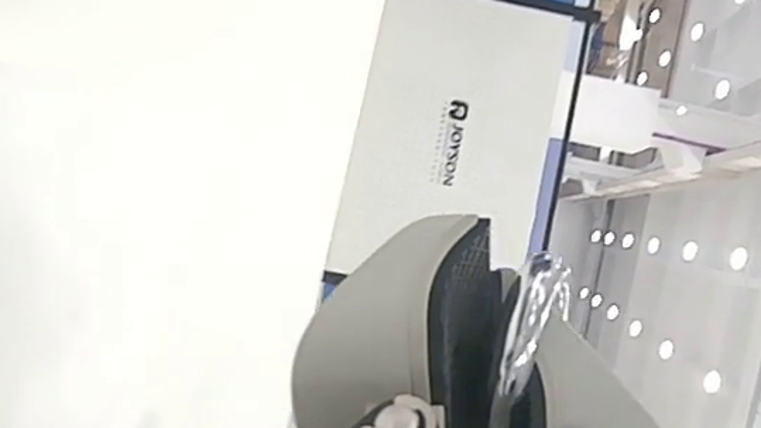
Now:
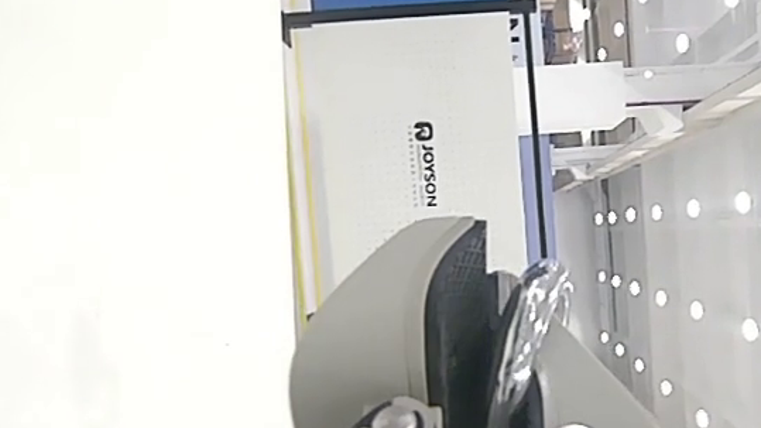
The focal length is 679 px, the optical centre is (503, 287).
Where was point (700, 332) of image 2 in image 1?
[664, 372]
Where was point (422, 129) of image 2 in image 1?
[458, 108]
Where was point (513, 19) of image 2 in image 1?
[574, 25]
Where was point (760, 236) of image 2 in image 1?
[746, 295]
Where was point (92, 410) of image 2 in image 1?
[160, 345]
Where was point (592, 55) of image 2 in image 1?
[632, 77]
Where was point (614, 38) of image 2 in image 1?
[658, 66]
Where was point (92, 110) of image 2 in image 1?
[234, 54]
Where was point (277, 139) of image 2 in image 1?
[357, 103]
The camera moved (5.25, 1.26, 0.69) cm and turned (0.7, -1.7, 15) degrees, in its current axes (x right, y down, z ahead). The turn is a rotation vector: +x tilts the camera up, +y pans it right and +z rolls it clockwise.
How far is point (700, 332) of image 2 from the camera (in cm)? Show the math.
Same point in image 1: (664, 372)
Lens distortion: small
Corrected for the turn = (664, 372) rotated by (-0.7, 1.7, -15) degrees = (703, 333)
Shift in x = 703 - 700 = 3 px, too small to triangulate
Estimated depth ≈ 972.0 cm
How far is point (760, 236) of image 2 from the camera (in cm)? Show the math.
Same point in image 1: (746, 295)
Lens distortion: small
Corrected for the turn = (746, 295) rotated by (-0.7, 1.7, -15) degrees = (763, 237)
Shift in x = 763 - 760 = 3 px, too small to triangulate
Estimated depth ≈ 876.7 cm
